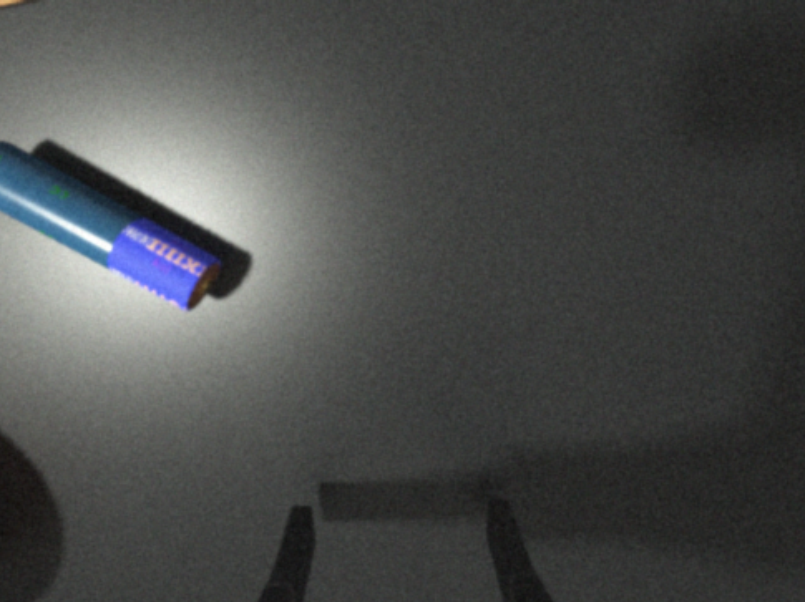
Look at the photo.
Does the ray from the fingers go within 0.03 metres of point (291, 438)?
no

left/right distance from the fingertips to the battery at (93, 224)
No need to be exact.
8 centimetres to the left

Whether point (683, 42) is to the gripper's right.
yes

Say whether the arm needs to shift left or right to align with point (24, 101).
left

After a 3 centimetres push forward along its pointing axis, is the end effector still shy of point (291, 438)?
no

